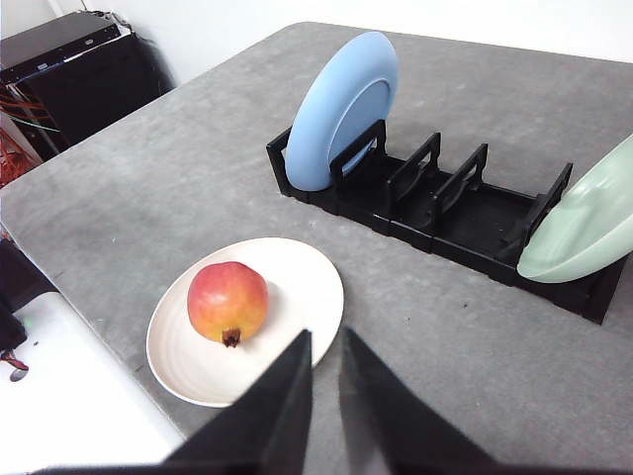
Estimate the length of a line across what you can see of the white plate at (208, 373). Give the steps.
Actual size ≈ 19.9 cm
Opposite edges: (149, 362), (337, 274)
Size in the image = √((337 − 149)² + (362 − 274)²) = 208 px
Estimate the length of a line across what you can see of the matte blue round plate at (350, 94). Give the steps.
Actual size ≈ 17.8 cm
Opposite edges: (287, 173), (392, 47)
Size in the image = √((392 − 287)² + (173 − 47)²) = 164 px
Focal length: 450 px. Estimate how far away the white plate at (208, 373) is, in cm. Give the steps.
Distance = focal length × actual size / size in the image = 450 × 19.9 / 208 = 43.1 cm
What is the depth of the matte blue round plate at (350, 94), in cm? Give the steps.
Distance = focal length × actual size / size in the image = 450 × 17.8 / 164 = 48.8 cm
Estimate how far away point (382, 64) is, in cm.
48.2
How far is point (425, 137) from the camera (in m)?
0.644
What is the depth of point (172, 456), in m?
0.069
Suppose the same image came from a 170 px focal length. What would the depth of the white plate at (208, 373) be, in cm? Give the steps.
Distance = focal length × actual size / size in the image = 170 × 19.9 / 208 = 16.3 cm
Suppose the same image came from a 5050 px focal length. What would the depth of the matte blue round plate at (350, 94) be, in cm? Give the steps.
Distance = focal length × actual size / size in the image = 5050 × 17.8 / 164 = 548.1 cm
